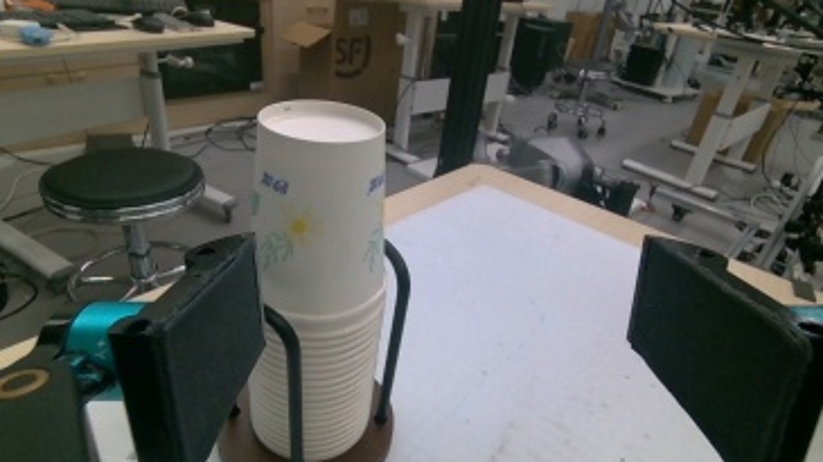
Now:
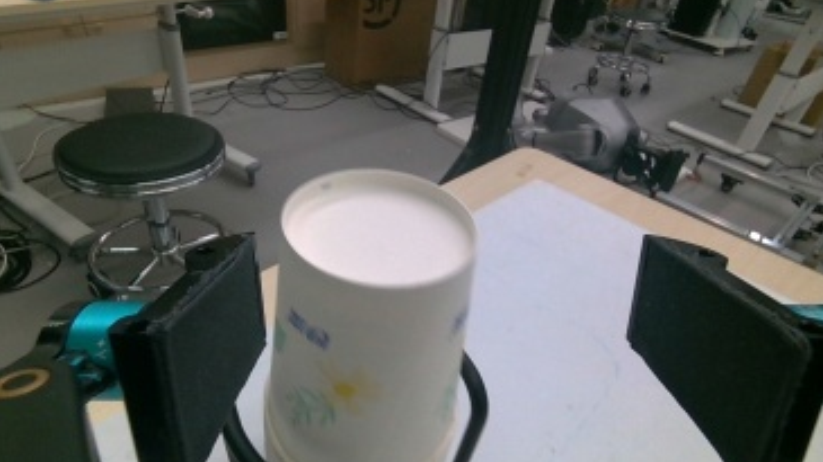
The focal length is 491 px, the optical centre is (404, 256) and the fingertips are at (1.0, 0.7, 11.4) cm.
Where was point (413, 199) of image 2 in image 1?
[347, 124]
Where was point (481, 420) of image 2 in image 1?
[405, 297]
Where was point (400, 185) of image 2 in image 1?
[341, 113]
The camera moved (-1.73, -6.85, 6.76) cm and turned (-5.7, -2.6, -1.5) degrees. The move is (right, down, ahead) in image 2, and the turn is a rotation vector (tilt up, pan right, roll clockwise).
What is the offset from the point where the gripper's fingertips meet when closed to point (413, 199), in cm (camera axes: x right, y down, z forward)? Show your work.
Match in image 1: (347, 124)
Lens distortion: small
Corrected for the turn = (347, 124) rotated by (5.7, 2.6, 1.5) degrees = (372, 69)
Shift in y = 69 - 199 = -130 px
Pixels from centre = 69 - 256 = -187 px
Depth = (focal length × move down - pixels from centre × move ahead) / shift = (491 × (-6.85) - (-187) × 6.76) / (-130) = (-3363.35 - (-1264.12)) / (-130) = -2099.23 / (-130) = 16.1 cm
Right of the camera = (x - centre x) × depth / focal length = (413 - 404) × 16.1 / 491 = 0.3 cm
Down from the camera = (y - centre y) × depth / focal length = (199 - 256) × 16.1 / 491 = -1.9 cm
From the fingertips = (right, down, depth) - fingertips = (0.3, -1.9, 16.1) - (1.0, 0.7, 11.4) = (-0.7, -2.6, 4.7) cm
Would closing now pinch that exact spot? no
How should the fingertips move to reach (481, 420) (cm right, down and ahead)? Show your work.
Match in image 1: (405, 297)
Lens distortion: small
Corrected for the turn = (405, 297) rotated by (5.7, 2.6, 1.5) degrees = (427, 248)
Shift in y = 248 - 420 = -172 px
Pixels from centre = 248 - 256 = -8 px
Depth = (focal length × move down - pixels from centre × move ahead) / shift = (491 × (-6.85) - (-8) × 6.76) / (-172) = (-3363.35 - (-54.08)) / (-172) = -3309.27 / (-172) = 19.2 cm
Right of the camera = (x - centre x) × depth / focal length = (481 - 404) × 19.2 / 491 = 3.0 cm
Down from the camera = (y - centre y) × depth / focal length = (420 - 256) × 19.2 / 491 = 6.4 cm
From the fingertips = (right, down, depth) - fingertips = (3.0, 6.4, 19.2) - (1.0, 0.7, 11.4) = (2.0, 5.7, 7.8) cm
Would closing now pinch that exact spot? no
